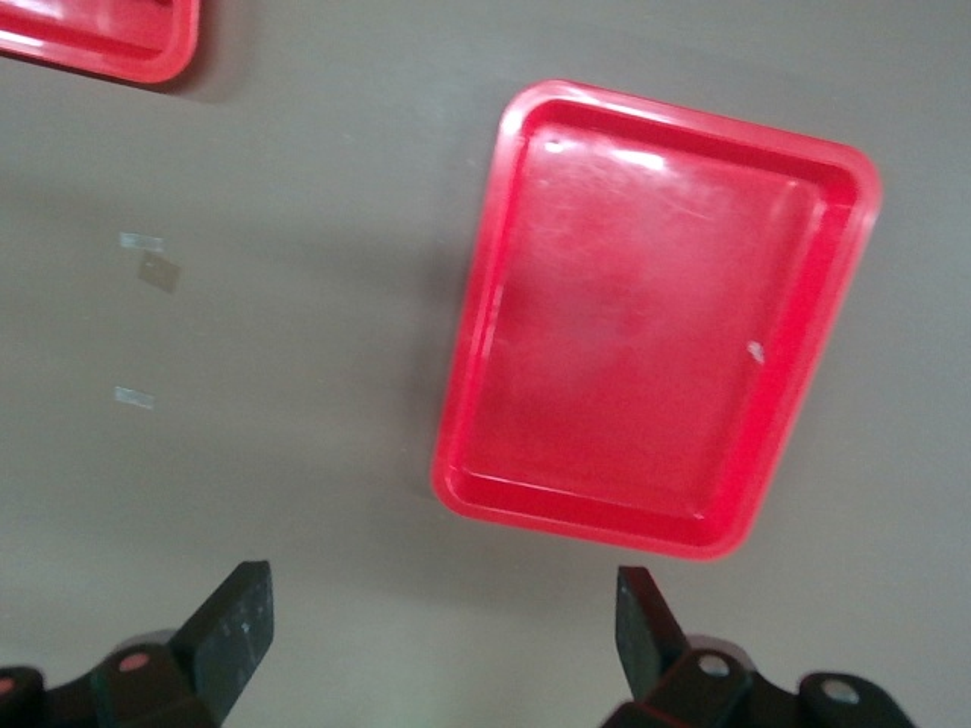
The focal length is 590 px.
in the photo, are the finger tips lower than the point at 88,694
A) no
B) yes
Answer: A
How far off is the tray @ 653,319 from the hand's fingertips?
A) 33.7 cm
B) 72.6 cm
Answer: A
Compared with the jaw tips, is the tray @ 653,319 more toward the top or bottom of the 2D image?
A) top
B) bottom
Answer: A
